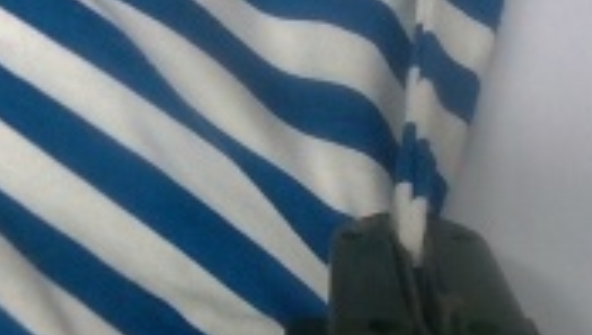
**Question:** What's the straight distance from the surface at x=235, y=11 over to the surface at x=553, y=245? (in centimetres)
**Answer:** 7.9

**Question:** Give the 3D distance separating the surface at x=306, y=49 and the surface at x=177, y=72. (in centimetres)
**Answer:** 2.5

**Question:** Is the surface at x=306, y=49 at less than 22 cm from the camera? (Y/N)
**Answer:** Y.

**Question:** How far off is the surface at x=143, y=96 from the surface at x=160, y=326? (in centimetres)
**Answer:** 4.7

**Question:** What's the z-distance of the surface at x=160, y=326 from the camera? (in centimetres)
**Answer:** 11.2

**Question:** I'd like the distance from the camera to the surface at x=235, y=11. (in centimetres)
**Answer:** 15.7

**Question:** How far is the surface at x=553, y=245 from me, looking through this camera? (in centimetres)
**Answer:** 12.7

